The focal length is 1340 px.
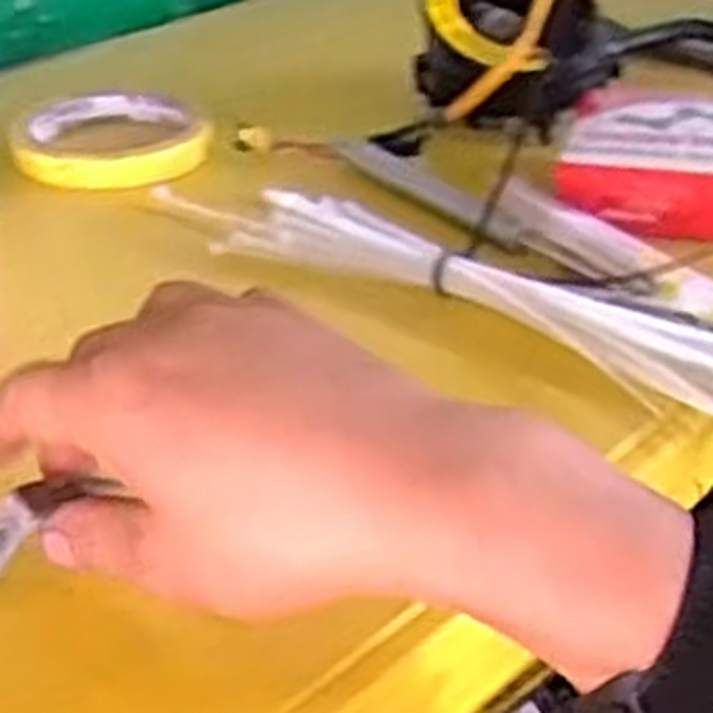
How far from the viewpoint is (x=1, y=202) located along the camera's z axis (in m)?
0.630

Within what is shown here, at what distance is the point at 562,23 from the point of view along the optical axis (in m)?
0.665

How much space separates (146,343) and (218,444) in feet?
0.132

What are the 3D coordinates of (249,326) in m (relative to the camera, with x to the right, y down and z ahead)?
(-0.027, -0.007, 0.354)

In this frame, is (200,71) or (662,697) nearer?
(662,697)

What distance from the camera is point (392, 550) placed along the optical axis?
31.2cm

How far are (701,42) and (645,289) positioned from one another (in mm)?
301

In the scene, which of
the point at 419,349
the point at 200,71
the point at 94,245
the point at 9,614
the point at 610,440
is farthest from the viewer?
the point at 200,71

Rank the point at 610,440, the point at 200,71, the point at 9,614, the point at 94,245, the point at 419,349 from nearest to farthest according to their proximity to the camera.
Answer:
the point at 9,614, the point at 610,440, the point at 419,349, the point at 94,245, the point at 200,71

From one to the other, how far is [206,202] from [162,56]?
0.297 m

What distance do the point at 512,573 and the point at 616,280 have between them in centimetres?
25.6

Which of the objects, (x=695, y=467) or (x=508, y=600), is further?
(x=695, y=467)

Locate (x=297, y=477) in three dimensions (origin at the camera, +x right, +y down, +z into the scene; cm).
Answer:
(-1.4, 2.9, 32.1)

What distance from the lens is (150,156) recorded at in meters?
0.659

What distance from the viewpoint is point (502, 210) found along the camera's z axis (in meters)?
0.587

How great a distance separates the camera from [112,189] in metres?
0.636

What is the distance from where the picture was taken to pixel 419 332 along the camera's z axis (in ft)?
1.734

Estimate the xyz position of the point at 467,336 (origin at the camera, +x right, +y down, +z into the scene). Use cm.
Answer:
(4.3, -0.7, 52.0)

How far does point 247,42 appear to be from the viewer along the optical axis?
0.898 m

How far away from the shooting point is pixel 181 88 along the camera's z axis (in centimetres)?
84.5

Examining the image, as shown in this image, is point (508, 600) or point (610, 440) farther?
point (610, 440)

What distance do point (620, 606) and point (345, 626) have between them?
94mm

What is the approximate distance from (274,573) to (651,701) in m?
0.096
